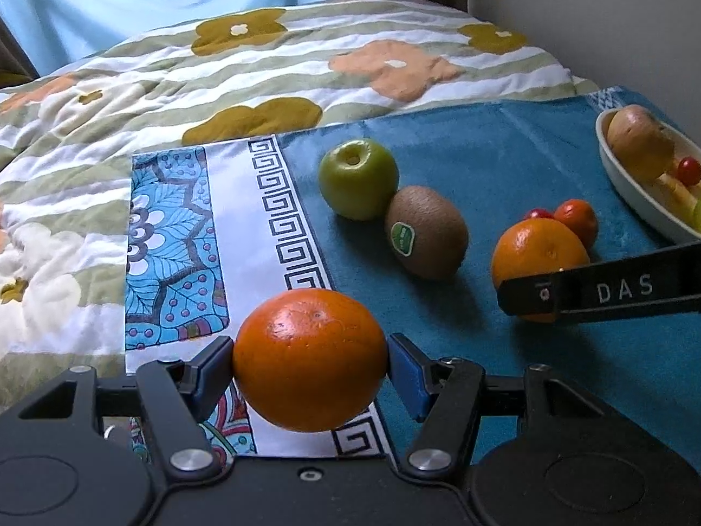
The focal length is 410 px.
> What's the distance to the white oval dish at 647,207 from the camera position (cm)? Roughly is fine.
About 24 cm
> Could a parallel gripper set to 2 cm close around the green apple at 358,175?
No
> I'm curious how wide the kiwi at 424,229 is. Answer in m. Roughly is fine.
About 0.05 m
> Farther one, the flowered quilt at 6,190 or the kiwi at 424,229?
The flowered quilt
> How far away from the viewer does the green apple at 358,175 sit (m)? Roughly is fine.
About 0.25 m
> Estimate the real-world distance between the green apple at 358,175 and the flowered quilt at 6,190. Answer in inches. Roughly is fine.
About 31 in
